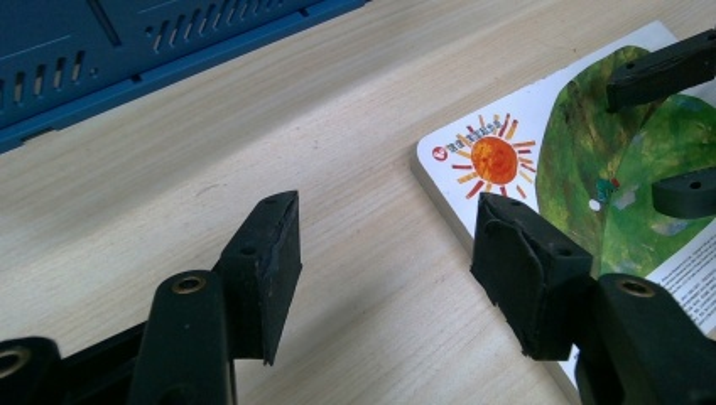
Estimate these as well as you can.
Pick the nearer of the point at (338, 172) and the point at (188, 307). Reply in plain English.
The point at (188, 307), I think.
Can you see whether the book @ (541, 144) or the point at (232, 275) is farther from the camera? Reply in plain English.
That would be the book @ (541, 144).
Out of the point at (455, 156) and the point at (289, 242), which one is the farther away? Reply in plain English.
I think the point at (455, 156).
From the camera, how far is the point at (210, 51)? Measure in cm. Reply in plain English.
Its depth is about 16.0 centimetres.
